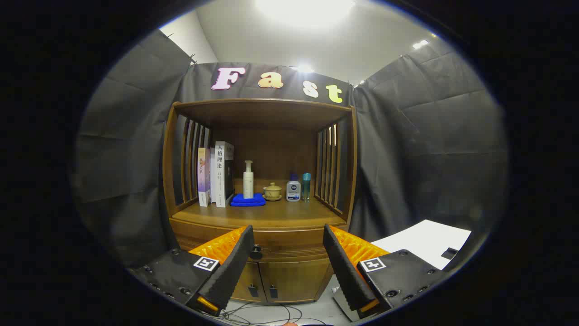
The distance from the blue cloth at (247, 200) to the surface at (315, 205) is 27.0 cm.
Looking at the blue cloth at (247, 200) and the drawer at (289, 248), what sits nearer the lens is the drawer.
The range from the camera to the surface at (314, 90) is 112.8 cm.
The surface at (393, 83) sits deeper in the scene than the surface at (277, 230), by 43.5 cm.
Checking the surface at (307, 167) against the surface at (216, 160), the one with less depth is the surface at (216, 160).
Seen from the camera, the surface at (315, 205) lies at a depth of 57.8 cm.
